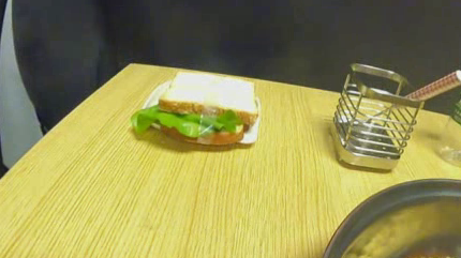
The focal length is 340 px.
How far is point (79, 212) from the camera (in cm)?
23.9
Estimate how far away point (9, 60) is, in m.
0.582
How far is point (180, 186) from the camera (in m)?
0.297
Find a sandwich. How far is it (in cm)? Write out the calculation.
Pixel: (206, 110)
Edge pixels: (157, 102), (257, 116)
Apparent size = sqrt((257 - 157)^2 + (116 - 102)^2) = 101 px
Real size: about 10.6 cm
Depth = focal length * real size / apparent size = 340 * 10.6 / 101 = 35.7 cm
